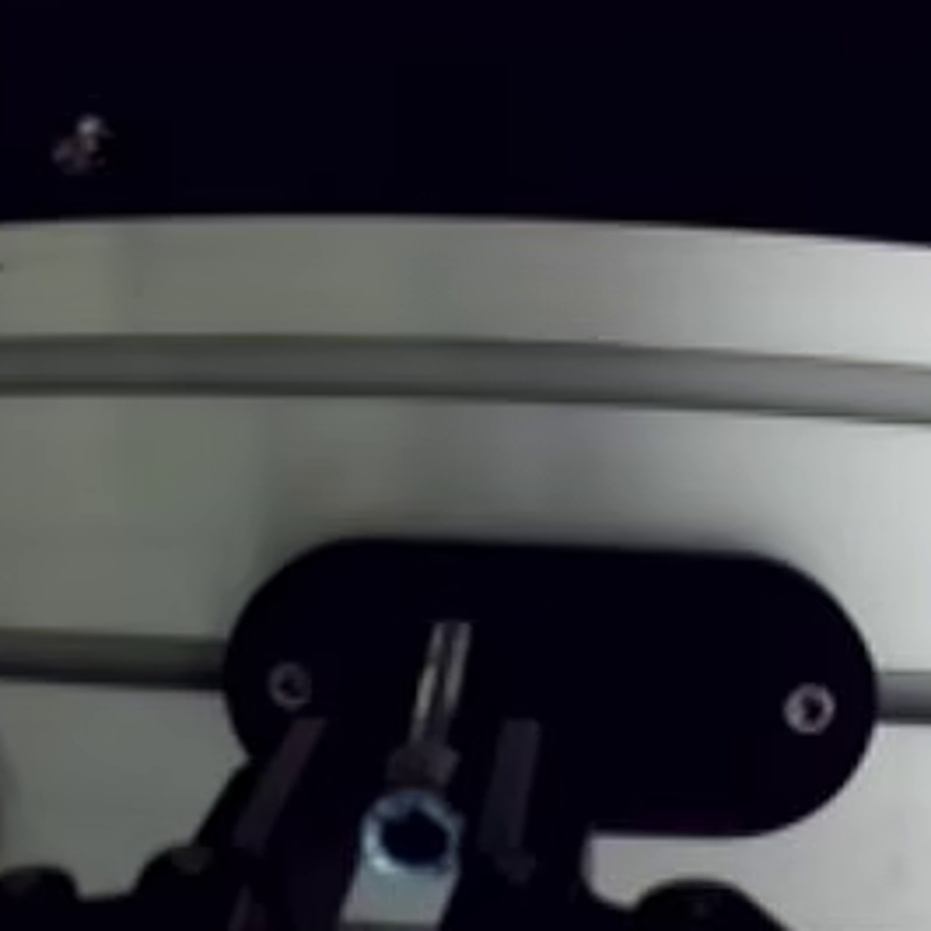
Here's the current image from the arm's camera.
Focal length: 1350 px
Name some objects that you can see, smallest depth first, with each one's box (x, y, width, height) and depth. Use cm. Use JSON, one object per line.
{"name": "silver metal bolt", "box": [360, 788, 106, 90], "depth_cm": 16.9}
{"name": "silver metal bolt", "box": [52, 112, 64, 66], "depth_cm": 19.4}
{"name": "black oval plate", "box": [224, 539, 654, 297], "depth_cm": 20.9}
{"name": "silver metal bolt", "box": [784, 682, 52, 53], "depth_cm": 21.0}

